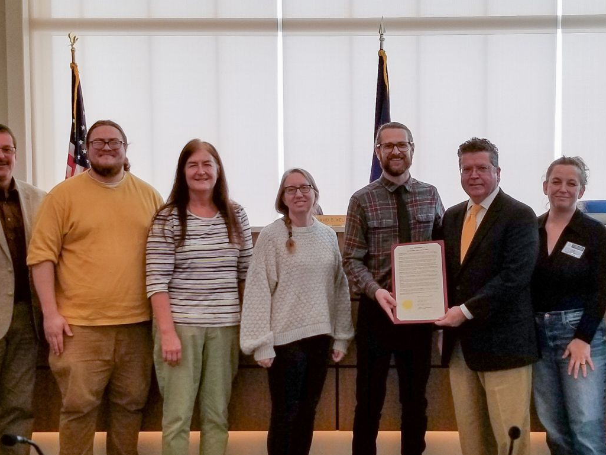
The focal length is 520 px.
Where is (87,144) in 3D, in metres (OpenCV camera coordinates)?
(-0.91, -0.36, 2.35)

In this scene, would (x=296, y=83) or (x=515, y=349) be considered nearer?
(x=515, y=349)

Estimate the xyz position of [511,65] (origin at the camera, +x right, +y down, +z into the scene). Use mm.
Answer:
(1973, -1530, 4713)

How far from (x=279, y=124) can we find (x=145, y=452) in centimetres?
318

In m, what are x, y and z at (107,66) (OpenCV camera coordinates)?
(-1.85, -1.54, 5.27)

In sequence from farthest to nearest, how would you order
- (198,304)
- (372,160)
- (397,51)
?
(397,51) > (372,160) > (198,304)

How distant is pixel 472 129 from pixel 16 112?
4257 mm

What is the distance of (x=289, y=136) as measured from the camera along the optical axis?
5.02 metres

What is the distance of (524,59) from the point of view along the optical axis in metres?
4.70

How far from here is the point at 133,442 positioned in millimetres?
2447

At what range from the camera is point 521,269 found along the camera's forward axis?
1846 millimetres

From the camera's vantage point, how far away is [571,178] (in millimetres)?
1899

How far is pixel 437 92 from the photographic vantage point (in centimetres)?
481

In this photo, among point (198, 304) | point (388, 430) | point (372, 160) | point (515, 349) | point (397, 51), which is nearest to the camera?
point (515, 349)

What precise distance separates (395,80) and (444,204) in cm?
128

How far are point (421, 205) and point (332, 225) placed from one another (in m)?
1.10

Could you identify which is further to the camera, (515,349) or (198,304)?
(198,304)

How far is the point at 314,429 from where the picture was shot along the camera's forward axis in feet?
8.65

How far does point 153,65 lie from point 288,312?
12.6ft

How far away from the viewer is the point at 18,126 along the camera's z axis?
520 centimetres

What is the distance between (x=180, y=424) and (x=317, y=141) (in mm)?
3284

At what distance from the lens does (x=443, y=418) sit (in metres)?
2.58

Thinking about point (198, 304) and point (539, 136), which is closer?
point (198, 304)
